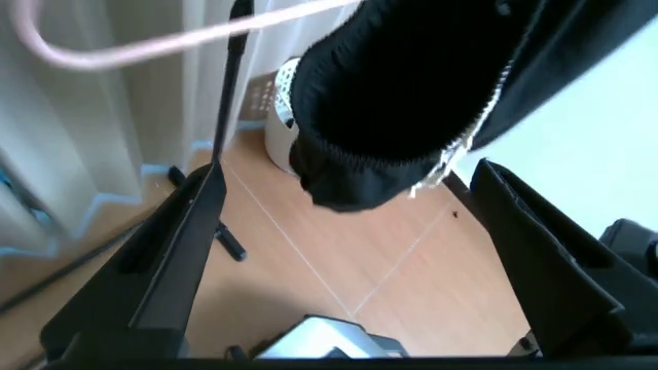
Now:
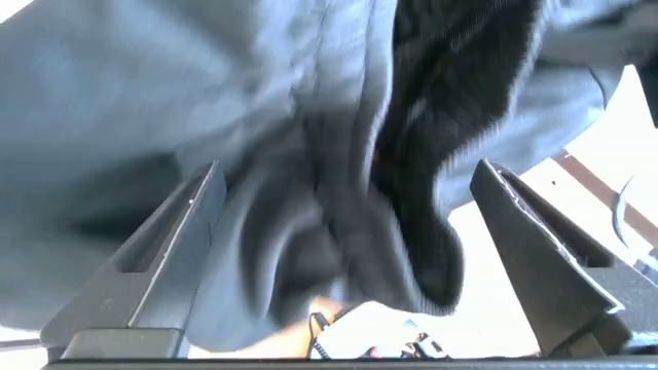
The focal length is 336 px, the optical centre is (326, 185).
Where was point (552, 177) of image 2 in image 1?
[455, 209]
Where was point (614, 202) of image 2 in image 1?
hidden
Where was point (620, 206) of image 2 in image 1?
hidden
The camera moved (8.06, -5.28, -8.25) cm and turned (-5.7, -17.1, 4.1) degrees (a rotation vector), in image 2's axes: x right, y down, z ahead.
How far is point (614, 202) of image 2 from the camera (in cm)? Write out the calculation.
In image 1: hidden, so can't triangulate
Depth ≈ 136.0 cm
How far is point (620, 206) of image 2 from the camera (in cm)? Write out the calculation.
In image 1: hidden, so can't triangulate
Depth ≈ 130.9 cm
